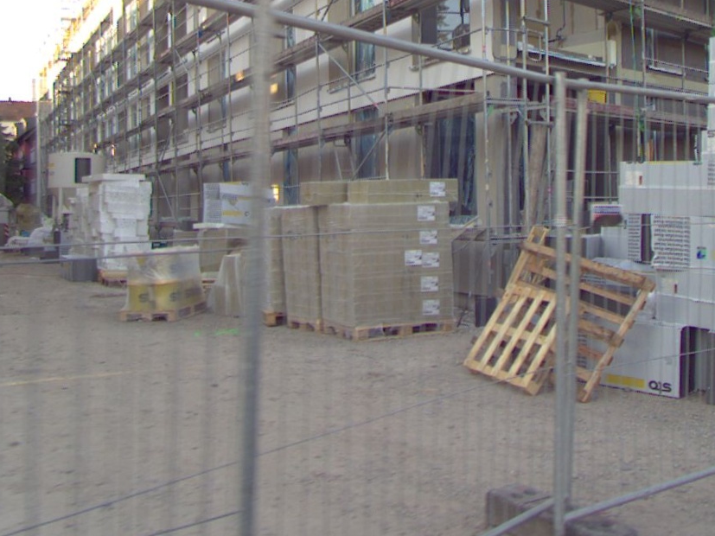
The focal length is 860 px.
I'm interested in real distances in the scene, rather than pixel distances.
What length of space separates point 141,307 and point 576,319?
21.5ft

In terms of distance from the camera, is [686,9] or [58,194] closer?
[686,9]

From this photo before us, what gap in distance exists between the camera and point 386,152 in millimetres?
17548

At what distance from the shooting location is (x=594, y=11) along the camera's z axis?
16951 millimetres

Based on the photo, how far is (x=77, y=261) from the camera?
663 inches

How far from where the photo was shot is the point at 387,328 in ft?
30.6

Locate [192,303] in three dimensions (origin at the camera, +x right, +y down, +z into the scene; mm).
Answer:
(-2286, 465, 11811)

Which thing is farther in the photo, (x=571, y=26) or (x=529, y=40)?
(x=571, y=26)

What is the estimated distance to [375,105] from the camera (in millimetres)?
18119

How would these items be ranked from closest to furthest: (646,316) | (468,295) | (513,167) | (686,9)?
(646,316)
(513,167)
(468,295)
(686,9)

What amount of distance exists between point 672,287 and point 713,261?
0.38 m

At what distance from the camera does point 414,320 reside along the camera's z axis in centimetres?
908

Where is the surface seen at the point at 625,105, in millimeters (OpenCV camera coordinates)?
(4654, -2733, 14973)

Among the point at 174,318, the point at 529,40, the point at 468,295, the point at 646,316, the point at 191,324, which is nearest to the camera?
the point at 646,316

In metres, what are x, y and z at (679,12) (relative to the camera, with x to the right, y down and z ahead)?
(6.26, -4.80, 16.65)

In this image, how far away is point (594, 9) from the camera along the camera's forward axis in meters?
16.9

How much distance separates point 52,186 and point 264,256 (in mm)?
17963

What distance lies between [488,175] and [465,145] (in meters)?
4.72

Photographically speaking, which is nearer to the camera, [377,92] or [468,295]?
[468,295]

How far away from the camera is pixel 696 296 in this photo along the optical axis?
6.65 m

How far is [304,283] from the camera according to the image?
9.70 meters

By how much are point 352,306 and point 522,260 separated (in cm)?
194

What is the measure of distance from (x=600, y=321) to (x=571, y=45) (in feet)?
38.3
